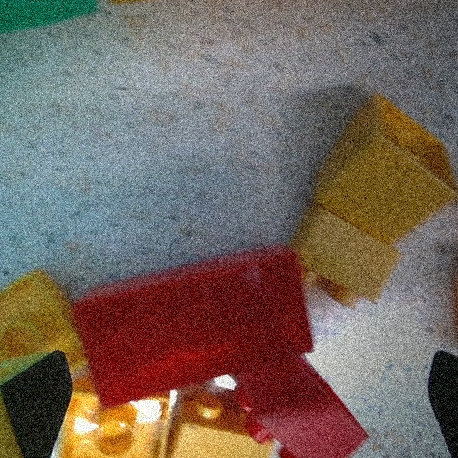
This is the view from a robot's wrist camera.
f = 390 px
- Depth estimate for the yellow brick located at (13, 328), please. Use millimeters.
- approx. 112 mm
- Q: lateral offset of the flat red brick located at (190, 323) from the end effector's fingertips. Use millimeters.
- left 17 mm
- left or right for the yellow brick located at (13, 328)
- left
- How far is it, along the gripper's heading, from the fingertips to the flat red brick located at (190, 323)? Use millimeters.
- approx. 18 mm
